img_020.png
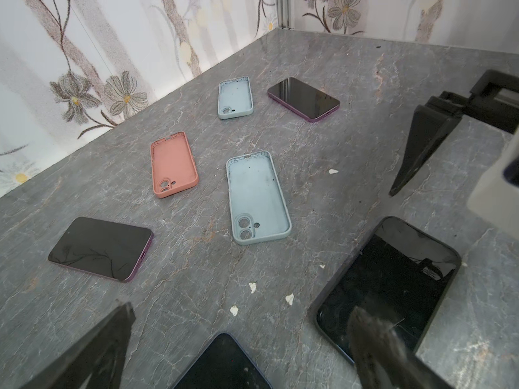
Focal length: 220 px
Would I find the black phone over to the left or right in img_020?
Right
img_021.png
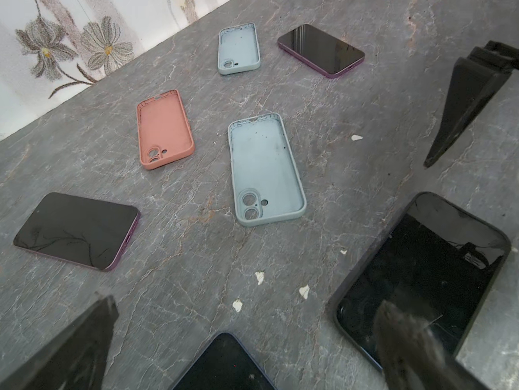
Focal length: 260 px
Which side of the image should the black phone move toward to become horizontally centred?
Left
